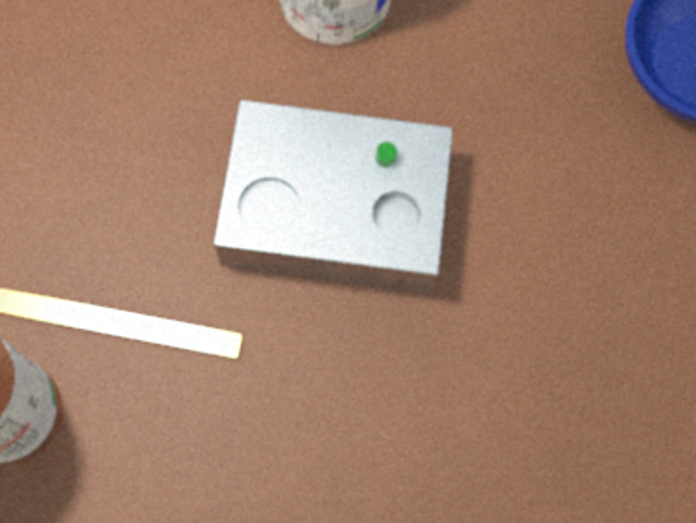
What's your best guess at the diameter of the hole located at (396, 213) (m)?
0.025 meters

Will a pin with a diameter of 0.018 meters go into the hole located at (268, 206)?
Yes

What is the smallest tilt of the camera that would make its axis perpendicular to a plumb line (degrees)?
74 degrees

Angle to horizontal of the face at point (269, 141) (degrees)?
0 degrees

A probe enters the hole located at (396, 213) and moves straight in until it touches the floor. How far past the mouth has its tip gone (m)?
0.009 meters

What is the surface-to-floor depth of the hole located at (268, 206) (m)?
0.007 meters

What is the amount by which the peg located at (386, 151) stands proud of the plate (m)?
0.010 meters

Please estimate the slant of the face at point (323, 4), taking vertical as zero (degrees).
0 degrees

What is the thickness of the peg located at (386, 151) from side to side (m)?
0.011 meters

